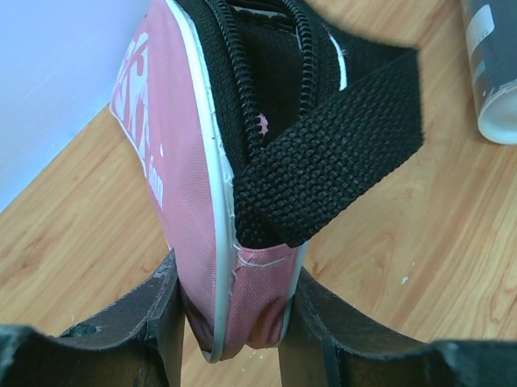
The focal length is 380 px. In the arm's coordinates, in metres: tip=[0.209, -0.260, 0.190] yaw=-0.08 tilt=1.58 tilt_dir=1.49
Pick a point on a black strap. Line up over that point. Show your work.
Black strap: pixel (334, 149)
Going straight down, the gripper lands at: (333, 379)
Gap right in the picture ≈ 0.049 m
Gap up in the picture ≈ -0.028 m (measured in the arm's xy plane; from this camera angle, the point appears above the landing spot)
Picture right, in the arm's axes = (cos(yaw), sin(yaw)) = (cos(-0.08), sin(-0.08)) = (0.997, -0.080)
Picture up, in the arm's axes = (-sin(yaw), cos(yaw)) = (0.080, 0.997)
Move = gap right * picture right + gap up * picture up = 0.049 * (0.997, -0.080) + (-0.028) * (0.080, 0.997) = (0.047, -0.032) m
Target = tip + move = (0.209, -0.260) + (0.047, -0.032) = (0.256, -0.292) m
Distance to move = sqrt(0.047^2 + (-0.032)^2) = 0.057 m
Lined up before moving (within 0.02 m)? 0.057 >= 0.02, so no
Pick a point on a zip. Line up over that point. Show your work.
Zip: pixel (233, 78)
Going straight down, the gripper lands at: (333, 379)
Gap right in the picture ≈ 0.033 m (measured in the arm's xy plane; from this camera angle, the point appears left of the landing spot)
Gap up in the picture ≈ -0.005 m (measured in the arm's xy plane; from this camera angle, the point appears above the landing spot)
Picture right, in the arm's axes = (cos(yaw), sin(yaw)) = (cos(-0.08), sin(-0.08)) = (0.997, -0.080)
Picture up, in the arm's axes = (-sin(yaw), cos(yaw)) = (0.080, 0.997)
Move = gap right * picture right + gap up * picture up = 0.033 * (0.997, -0.080) + (-0.005) * (0.080, 0.997) = (0.033, -0.008) m
Target = tip + move = (0.209, -0.260) + (0.033, -0.008) = (0.242, -0.268) m
Distance to move = sqrt(0.033^2 + (-0.008)^2) = 0.034 m
Lined up before moving (within 0.02 m)? 0.034 >= 0.02, so no
